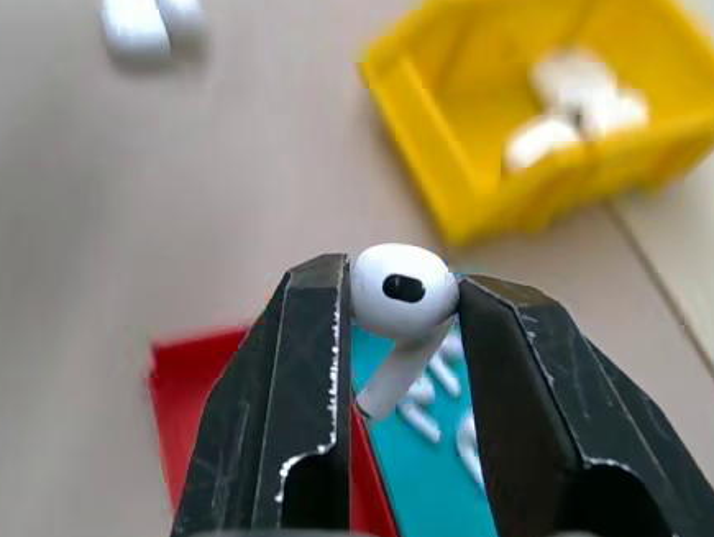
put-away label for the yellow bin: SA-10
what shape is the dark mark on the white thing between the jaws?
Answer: a rounded oval
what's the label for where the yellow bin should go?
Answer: SA-10
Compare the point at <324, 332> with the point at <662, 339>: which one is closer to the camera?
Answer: point at <324, 332>
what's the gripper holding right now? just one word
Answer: earbud
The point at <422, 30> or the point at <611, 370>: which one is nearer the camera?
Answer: point at <611, 370>
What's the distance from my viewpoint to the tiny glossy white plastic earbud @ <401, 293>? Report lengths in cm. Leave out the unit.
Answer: 9.8
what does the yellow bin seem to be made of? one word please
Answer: plastic
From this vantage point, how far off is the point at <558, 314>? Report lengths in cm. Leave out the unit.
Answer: 7.7
